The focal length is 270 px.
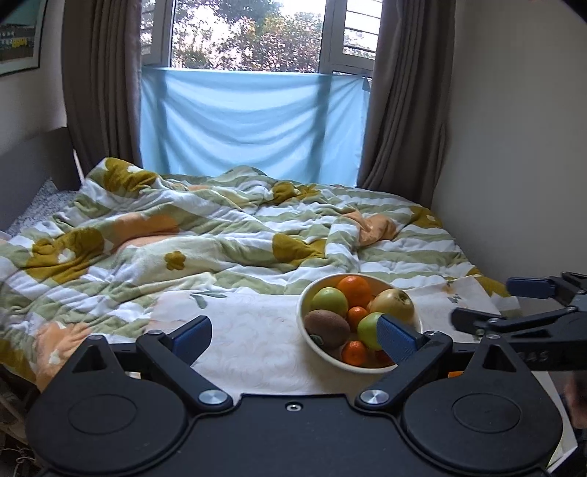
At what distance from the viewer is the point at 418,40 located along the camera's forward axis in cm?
94.4

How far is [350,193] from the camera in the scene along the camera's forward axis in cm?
130.7

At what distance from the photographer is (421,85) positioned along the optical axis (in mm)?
1115

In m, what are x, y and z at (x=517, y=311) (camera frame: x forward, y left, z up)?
(0.580, -0.641, -0.158)

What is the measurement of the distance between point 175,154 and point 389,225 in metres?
1.23

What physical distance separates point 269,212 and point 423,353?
3.446 feet

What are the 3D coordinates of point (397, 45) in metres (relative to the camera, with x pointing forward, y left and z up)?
(0.974, -0.509, 1.034)

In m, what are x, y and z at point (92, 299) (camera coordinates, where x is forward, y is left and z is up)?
(0.617, 0.571, -0.121)

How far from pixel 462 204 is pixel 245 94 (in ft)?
4.12

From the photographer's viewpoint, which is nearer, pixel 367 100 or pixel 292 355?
pixel 292 355

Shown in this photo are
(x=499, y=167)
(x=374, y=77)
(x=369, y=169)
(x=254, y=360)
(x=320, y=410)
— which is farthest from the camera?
(x=369, y=169)

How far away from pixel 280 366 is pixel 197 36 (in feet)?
5.25

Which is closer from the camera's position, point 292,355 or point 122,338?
point 292,355

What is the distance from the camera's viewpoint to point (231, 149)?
1.45m

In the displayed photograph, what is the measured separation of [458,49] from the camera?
3.005 ft

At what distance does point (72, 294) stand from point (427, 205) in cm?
170.5

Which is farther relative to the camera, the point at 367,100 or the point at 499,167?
the point at 367,100

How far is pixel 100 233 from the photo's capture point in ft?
2.50

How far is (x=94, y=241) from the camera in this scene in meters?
0.75

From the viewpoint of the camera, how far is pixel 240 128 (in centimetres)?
138.6

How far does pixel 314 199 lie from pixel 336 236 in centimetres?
34.1

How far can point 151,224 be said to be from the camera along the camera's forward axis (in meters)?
0.83

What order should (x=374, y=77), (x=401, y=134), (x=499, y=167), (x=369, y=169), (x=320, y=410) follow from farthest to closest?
(x=369, y=169), (x=401, y=134), (x=374, y=77), (x=499, y=167), (x=320, y=410)
